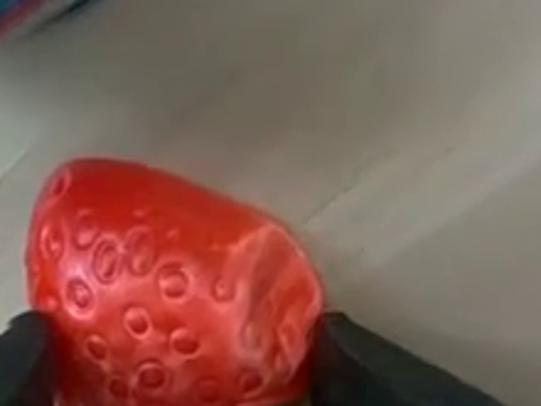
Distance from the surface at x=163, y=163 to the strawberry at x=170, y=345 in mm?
28 millimetres
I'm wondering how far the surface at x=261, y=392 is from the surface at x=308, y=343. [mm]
10 millimetres
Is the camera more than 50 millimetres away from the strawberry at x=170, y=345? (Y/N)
Y
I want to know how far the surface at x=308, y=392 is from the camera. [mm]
107 millimetres
